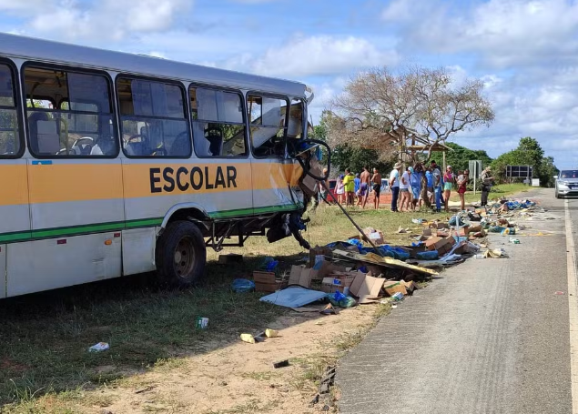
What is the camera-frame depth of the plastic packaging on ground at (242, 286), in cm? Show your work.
Opposite edges: (231, 285), (254, 285)
Actual span parallel to the image plane ≈ 33.2 cm
Apparent span = 254 - 231 = 23 px
Focal length ≈ 640 px
Depth = focal length * actual span / apparent span = 640 * 33.2 / 23 = 923.8 cm
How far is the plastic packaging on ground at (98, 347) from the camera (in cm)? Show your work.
Opposite edges: (88, 350), (109, 345)
Actual span parallel to the image plane ≈ 21.4 cm
Apparent span = sqrt((109 - 88)^2 + (350 - 345)^2) = 22 px
Depth = focal length * actual span / apparent span = 640 * 21.4 / 22 = 622.5 cm
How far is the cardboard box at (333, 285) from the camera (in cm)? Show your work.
Opposite edges: (321, 286), (343, 286)
Actual span parallel to the image plane ≈ 31.5 cm
Apparent span = 343 - 321 = 22 px
Depth = focal length * actual span / apparent span = 640 * 31.5 / 22 = 916.4 cm
